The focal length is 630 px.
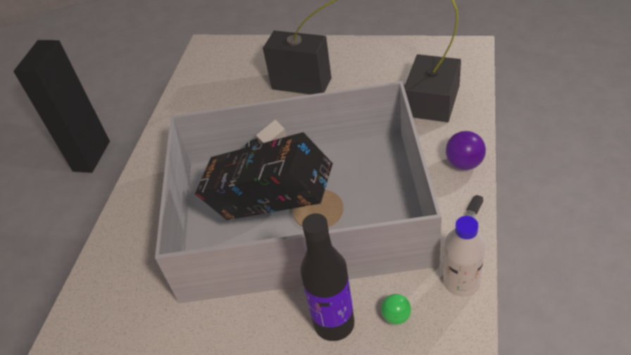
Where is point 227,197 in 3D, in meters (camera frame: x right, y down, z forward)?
(-0.129, 0.029, 0.921)

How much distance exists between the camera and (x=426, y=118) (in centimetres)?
116.4

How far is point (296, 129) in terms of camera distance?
44.06 inches

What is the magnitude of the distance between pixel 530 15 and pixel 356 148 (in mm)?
1755

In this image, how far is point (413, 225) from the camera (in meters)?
0.868

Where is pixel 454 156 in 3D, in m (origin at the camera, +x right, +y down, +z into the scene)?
(0.229, -0.035, 1.036)

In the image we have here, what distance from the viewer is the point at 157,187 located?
3.717 ft

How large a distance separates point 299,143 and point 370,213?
0.234 meters

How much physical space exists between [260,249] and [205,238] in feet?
0.620

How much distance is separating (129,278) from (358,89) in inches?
19.19

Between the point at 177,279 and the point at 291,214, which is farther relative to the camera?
the point at 291,214

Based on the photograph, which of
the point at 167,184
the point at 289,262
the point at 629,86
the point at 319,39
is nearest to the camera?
the point at 289,262

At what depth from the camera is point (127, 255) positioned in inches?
40.76

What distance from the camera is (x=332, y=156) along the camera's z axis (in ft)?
3.706

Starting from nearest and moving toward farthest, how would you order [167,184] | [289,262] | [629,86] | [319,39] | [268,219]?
[289,262]
[167,184]
[268,219]
[319,39]
[629,86]

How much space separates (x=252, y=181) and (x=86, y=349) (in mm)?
357

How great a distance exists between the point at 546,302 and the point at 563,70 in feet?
3.314

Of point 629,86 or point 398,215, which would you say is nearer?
point 398,215

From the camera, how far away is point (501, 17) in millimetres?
2585

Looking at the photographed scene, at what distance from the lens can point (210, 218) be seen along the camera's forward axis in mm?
1064

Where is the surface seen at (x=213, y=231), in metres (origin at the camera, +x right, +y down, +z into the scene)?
(-0.169, 0.090, 1.044)

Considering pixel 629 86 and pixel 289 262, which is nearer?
pixel 289 262

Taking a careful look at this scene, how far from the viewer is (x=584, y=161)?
2010 millimetres
